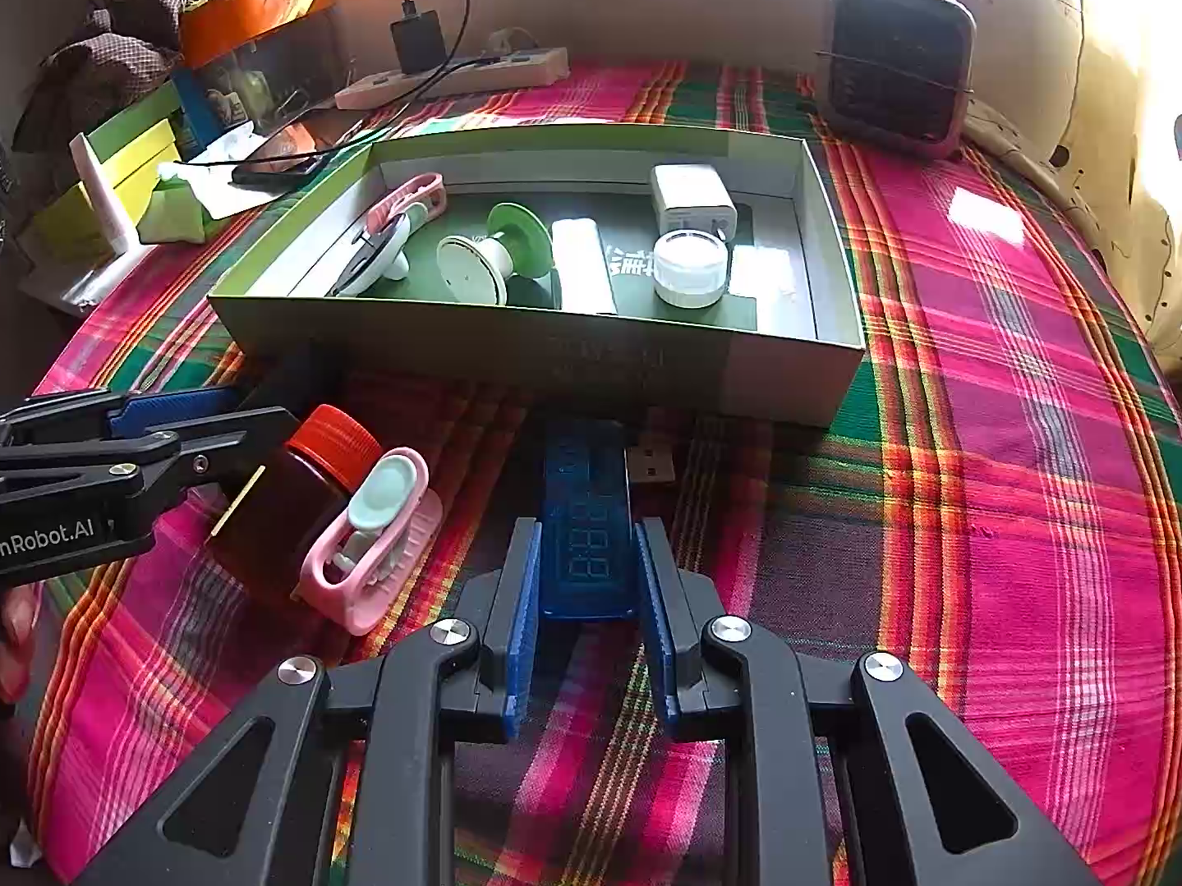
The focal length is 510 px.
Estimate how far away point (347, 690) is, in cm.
6.6
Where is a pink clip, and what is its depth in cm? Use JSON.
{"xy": [428, 187], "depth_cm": 23.2}
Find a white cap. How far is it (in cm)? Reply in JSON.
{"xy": [688, 258], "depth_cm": 17.4}
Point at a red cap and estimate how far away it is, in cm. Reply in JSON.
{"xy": [332, 439], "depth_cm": 12.9}
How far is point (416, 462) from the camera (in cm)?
12.8
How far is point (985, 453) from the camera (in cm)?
13.1
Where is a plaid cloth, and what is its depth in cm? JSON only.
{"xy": [998, 514], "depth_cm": 11.8}
